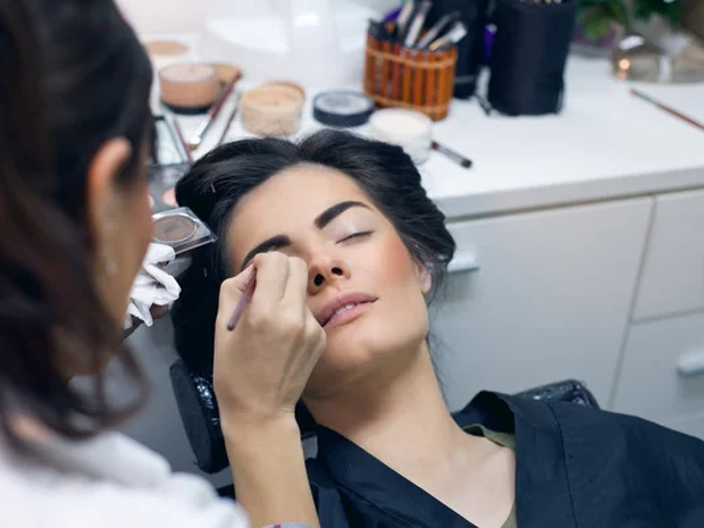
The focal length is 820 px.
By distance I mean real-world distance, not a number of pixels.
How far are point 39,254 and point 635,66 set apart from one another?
4.60ft

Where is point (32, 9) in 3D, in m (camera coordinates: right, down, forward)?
(-0.16, -0.13, 0.42)

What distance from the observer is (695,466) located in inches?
41.0

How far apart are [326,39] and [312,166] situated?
1.57 feet

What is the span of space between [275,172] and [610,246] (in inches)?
23.1

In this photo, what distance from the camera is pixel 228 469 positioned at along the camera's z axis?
1245 millimetres

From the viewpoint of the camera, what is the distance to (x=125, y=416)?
1.69ft

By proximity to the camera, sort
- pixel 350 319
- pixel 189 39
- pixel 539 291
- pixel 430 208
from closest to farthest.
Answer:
1. pixel 350 319
2. pixel 430 208
3. pixel 539 291
4. pixel 189 39

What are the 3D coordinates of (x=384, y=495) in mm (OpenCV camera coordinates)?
(36, 260, 916)

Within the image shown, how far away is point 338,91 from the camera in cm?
139

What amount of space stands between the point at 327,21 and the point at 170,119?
0.35m

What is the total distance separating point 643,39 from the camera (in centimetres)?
168

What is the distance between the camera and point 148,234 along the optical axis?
0.58 metres

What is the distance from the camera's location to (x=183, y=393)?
1.00m

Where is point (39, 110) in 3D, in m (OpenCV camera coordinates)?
(-0.16, -0.08, 0.43)

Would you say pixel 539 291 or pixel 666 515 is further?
pixel 539 291

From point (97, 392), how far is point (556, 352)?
3.38ft

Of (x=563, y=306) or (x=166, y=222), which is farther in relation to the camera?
(x=563, y=306)

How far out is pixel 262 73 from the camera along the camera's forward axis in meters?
1.46

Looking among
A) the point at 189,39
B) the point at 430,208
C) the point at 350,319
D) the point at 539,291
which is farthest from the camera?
the point at 189,39

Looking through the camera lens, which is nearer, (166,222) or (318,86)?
(166,222)

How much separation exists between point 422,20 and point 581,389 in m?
0.64

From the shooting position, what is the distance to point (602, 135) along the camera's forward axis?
1.36m
